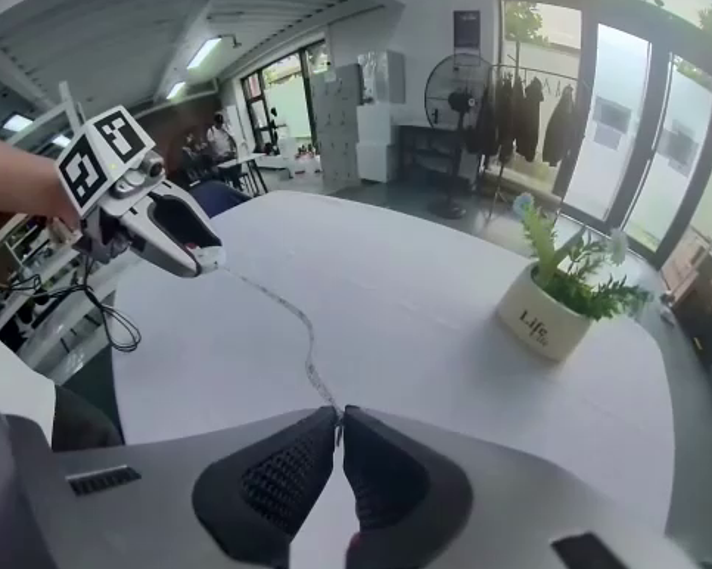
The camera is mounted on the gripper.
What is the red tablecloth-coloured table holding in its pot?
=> The table is white, not red, and the pot on it holds a green plant with pale flowers.
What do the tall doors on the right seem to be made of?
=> They seem to be made of glass panes set in dark frames.
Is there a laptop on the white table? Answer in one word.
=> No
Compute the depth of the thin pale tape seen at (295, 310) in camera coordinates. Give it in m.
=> 0.335 m
